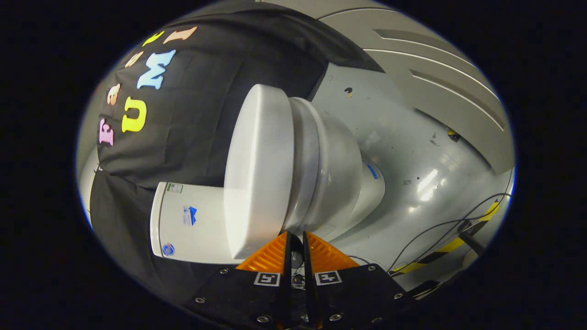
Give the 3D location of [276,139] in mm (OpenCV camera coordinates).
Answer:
(-19, -31, 124)

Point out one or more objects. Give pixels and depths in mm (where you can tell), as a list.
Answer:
- floor [403,151]: 366 mm
- lid [257,169]: 115 mm
- toilet [320,169]

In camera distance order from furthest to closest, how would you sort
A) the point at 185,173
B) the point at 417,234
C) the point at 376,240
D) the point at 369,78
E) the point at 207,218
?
the point at 185,173, the point at 369,78, the point at 207,218, the point at 376,240, the point at 417,234

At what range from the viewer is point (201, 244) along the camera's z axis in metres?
0.334

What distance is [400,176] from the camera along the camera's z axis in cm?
36.0

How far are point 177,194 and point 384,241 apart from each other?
27.63 inches

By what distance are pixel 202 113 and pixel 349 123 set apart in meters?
0.905

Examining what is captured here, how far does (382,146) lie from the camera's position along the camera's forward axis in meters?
0.425

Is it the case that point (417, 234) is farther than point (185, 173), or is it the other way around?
point (185, 173)

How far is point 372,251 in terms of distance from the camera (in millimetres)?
347

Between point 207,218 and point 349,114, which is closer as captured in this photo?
point 207,218

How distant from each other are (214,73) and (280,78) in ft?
1.469

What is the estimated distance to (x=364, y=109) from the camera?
49.9 cm

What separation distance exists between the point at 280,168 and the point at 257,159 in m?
0.021

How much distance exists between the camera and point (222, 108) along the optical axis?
82.6 centimetres

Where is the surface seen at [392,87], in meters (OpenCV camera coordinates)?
(0.358, -0.363, 0.402)

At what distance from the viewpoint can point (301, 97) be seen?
961 mm

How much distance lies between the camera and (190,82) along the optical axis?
1.964ft
